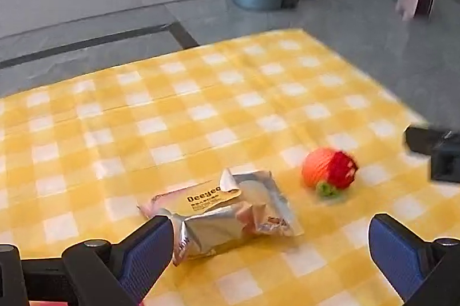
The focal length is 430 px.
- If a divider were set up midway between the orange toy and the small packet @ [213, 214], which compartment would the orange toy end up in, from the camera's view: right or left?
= right
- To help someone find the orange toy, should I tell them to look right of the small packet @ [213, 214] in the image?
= yes
